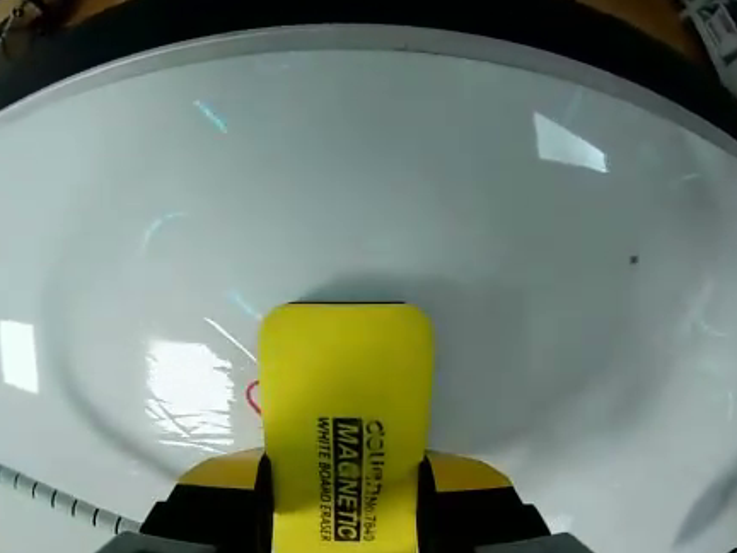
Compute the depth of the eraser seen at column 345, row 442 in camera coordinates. I'd estimate 3.4 inches.
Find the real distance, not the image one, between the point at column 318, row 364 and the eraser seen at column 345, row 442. approx 0.9 inches
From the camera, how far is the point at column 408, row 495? The point at column 408, row 495 sits about 3.4 inches away.
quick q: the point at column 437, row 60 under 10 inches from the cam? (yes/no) Yes
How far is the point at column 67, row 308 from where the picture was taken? It's roughly 4.7 inches from the lens.
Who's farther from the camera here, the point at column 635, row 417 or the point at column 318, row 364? The point at column 635, row 417 is farther.
